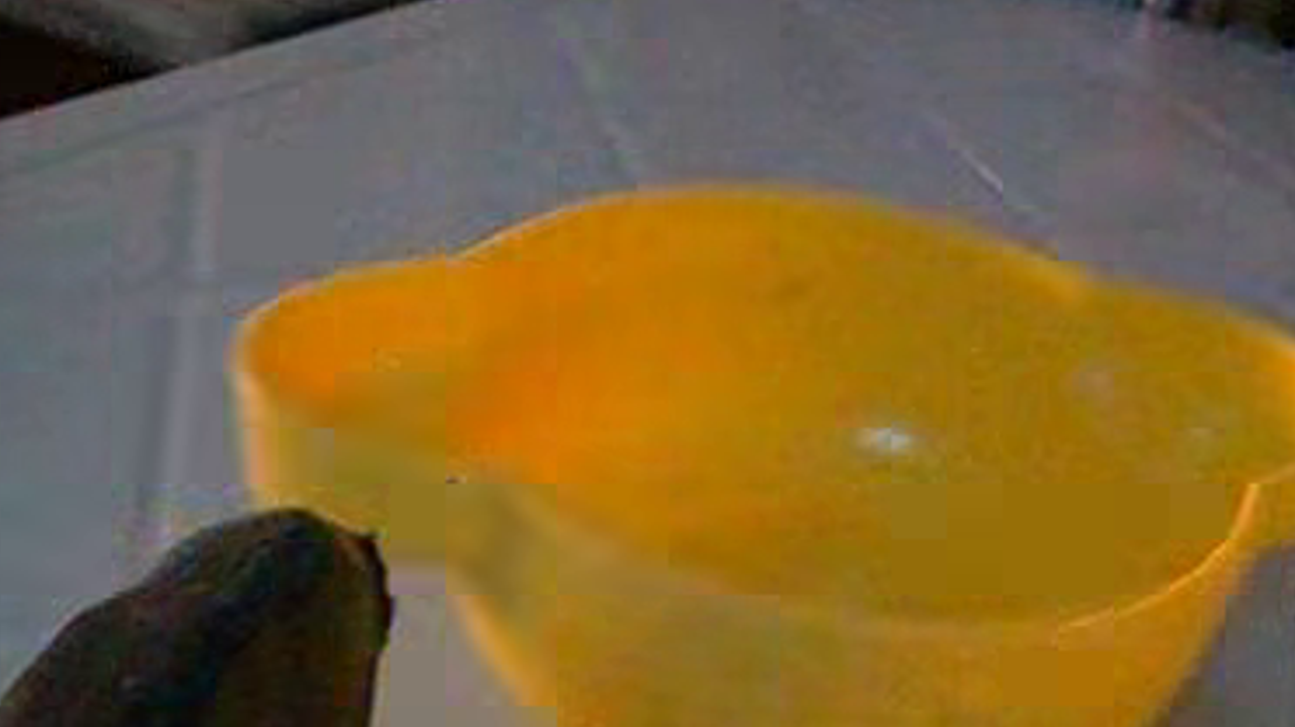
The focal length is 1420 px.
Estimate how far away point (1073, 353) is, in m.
0.210
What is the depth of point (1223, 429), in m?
0.197
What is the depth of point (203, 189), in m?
0.310
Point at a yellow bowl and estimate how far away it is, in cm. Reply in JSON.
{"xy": [854, 513], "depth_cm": 22.6}
